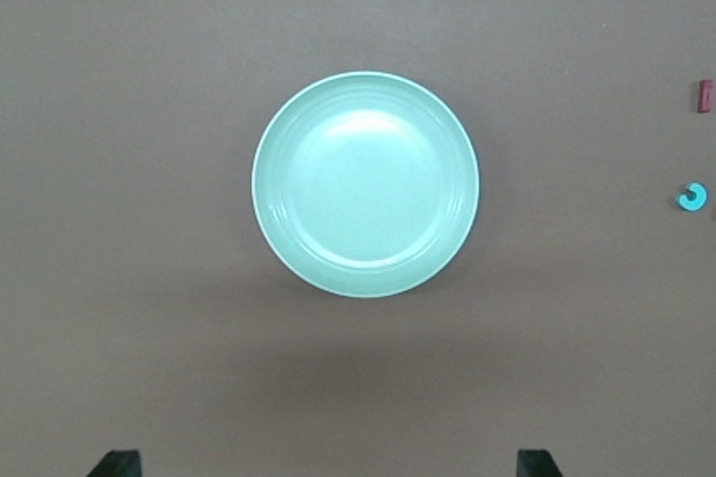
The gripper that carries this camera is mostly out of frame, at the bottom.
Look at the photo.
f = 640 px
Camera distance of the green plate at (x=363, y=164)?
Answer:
0.568 m
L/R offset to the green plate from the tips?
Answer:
0.003 m to the right
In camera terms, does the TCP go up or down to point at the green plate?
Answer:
up
